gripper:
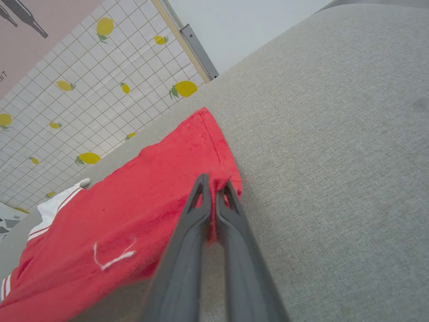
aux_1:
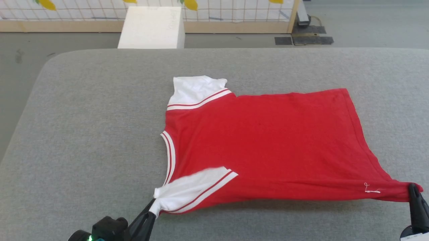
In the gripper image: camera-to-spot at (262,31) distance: 1.027 m
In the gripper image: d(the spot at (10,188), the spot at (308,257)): 1.452 m
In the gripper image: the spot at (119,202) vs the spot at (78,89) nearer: the spot at (119,202)
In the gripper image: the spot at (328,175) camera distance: 0.199 m
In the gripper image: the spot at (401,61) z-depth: 0.238 m
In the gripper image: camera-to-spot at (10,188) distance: 1.078 m
